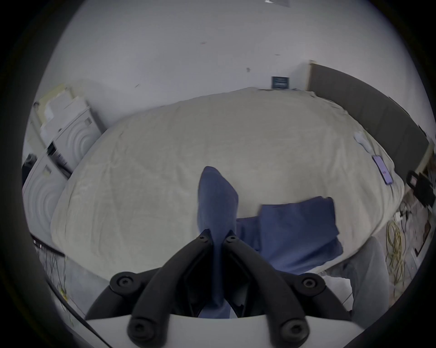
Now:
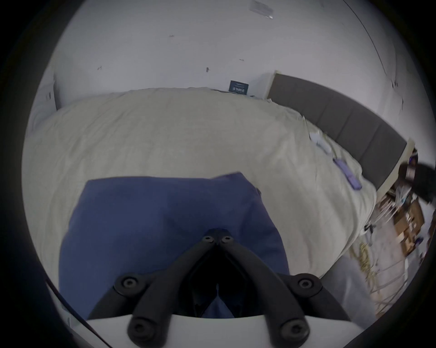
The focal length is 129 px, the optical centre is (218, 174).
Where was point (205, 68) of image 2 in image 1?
[245, 68]
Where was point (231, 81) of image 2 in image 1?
[273, 77]
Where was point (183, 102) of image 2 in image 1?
[250, 116]
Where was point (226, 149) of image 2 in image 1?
[305, 167]
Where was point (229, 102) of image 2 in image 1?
[285, 108]
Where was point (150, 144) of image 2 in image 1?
[258, 170]
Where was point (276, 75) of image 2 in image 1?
[312, 65]
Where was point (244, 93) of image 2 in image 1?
[287, 87]
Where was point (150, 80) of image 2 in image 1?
[195, 89]
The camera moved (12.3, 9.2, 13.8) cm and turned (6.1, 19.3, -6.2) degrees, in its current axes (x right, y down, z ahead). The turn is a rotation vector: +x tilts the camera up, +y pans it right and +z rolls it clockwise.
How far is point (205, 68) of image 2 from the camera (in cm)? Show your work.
In image 1: (245, 68)
Lens distortion: too large to triangulate
Depth ≈ 81.6 cm
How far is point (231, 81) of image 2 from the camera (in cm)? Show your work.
In image 1: (273, 77)
Lens distortion: too large to triangulate
Depth ≈ 93.9 cm
